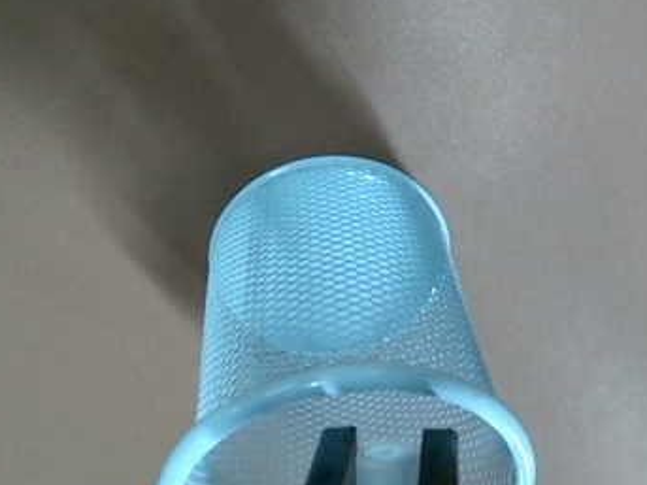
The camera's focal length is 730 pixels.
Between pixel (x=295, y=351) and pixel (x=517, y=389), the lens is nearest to pixel (x=295, y=351).
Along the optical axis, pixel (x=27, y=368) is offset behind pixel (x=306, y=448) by 3.1 in.
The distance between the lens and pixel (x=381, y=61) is 8.3 in.
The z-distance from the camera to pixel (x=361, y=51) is 8.2 in.
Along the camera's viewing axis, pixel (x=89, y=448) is 11.6 in out.
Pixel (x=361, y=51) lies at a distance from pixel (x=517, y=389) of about 6.2 in.
